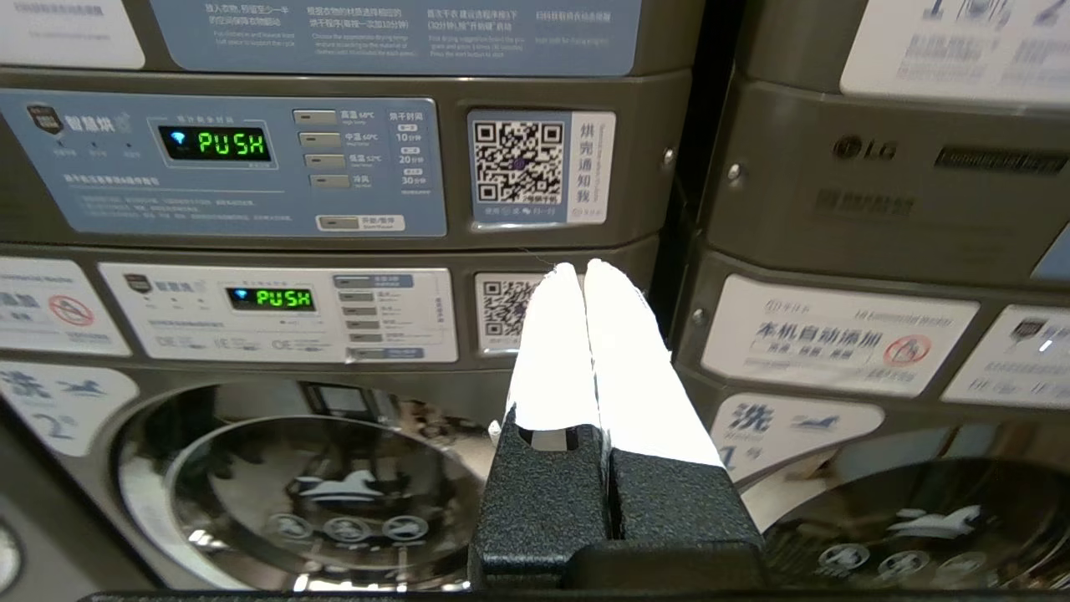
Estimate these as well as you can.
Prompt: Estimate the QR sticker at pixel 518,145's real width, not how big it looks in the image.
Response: 6.1 cm

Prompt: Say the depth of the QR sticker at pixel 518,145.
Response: 37.3 cm

